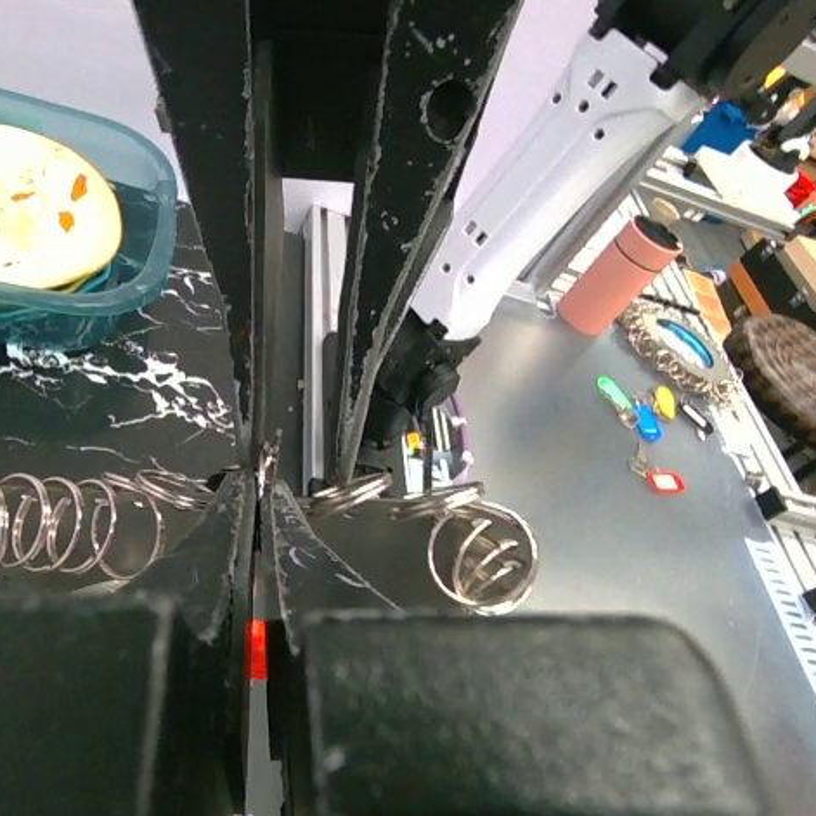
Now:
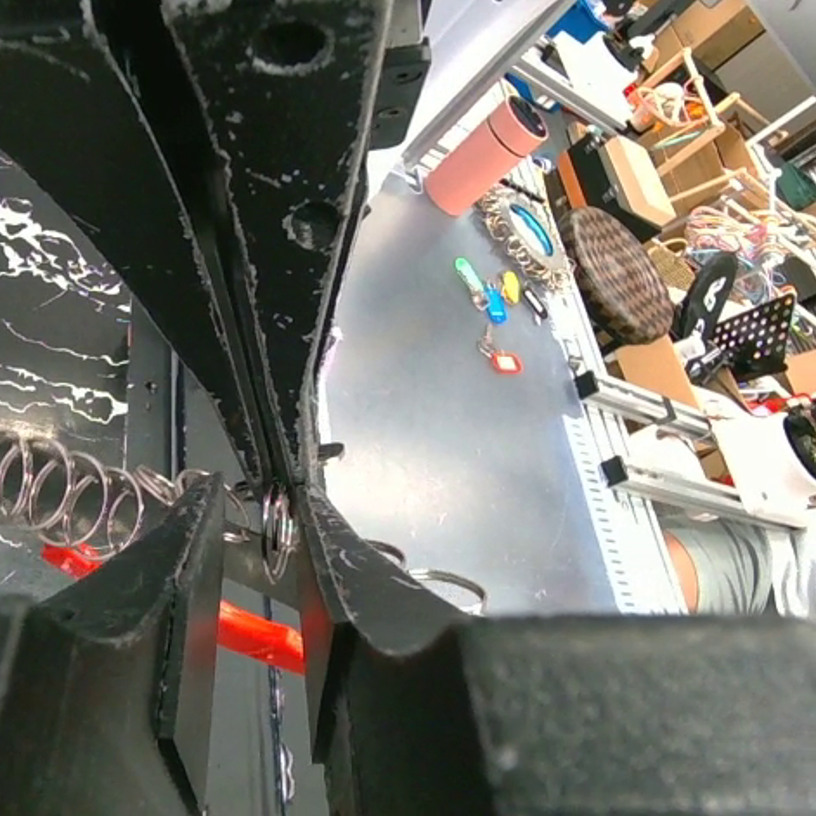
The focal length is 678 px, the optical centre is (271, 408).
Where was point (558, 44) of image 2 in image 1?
[700, 159]
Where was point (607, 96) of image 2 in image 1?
[763, 200]
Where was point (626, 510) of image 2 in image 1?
out of view
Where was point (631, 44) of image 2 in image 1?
[783, 147]
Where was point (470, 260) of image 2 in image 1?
[614, 378]
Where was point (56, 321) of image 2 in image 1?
[195, 455]
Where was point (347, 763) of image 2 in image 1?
on the gripper
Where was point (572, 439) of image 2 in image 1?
[760, 565]
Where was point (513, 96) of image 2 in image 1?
[639, 215]
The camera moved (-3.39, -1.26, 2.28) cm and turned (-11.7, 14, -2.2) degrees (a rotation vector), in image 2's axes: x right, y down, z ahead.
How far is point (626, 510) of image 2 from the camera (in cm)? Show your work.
In image 1: out of view, so can't triangulate
Depth by eye: about 74.1 cm
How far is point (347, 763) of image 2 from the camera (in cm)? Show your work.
In image 1: it moves with the camera, so can't triangulate
Depth by eye: about 6.4 cm
